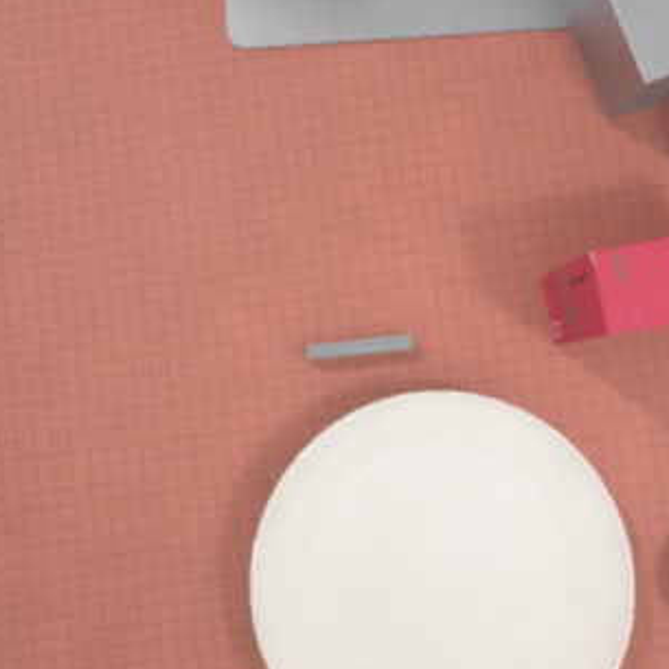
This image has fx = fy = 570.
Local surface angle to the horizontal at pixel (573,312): 90 degrees
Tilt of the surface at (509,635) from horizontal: 0 degrees
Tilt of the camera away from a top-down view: 5 degrees
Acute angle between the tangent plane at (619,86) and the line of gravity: 0 degrees
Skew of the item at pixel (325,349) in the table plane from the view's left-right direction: 6 degrees
